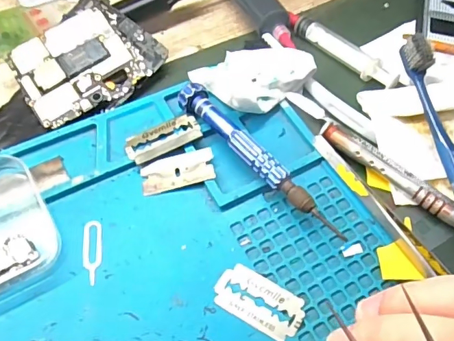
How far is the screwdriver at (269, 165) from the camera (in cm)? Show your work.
Opposite edges: (186, 85), (343, 240)
True span parallel to the image plane ≈ 12.0 cm
Span in the image = √((343 − 186)² + (240 − 85)²) = 221 px
Focal length ≈ 450 px
Depth = focal length × true span / span in the image = 450 × 12.0 / 221 = 24.4 cm
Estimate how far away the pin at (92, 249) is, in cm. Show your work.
Opposite edges: (92, 220), (92, 286)
True span parallel to the image plane ≈ 3.2 cm
Span in the image = 286 − 220 = 66 px
Depth = focal length × true span / span in the image = 450 × 3.2 / 66 = 21.8 cm
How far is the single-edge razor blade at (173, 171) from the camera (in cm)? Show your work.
Opposite edges: (140, 176), (213, 158)
True span parallel to the image plane ≈ 4.1 cm
Span in the image = √((213 − 140)² + (176 − 158)²) = 75 px
Depth = focal length × true span / span in the image = 450 × 4.1 / 75 = 24.6 cm
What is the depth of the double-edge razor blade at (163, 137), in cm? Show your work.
Opposite edges: (126, 155), (199, 123)
True span parallel to the image plane ≈ 4.5 cm
Span in the image = √((199 − 126)² + (155 − 123)²) = 80 px
Depth = focal length × true span / span in the image = 450 × 4.5 / 80 = 25.3 cm
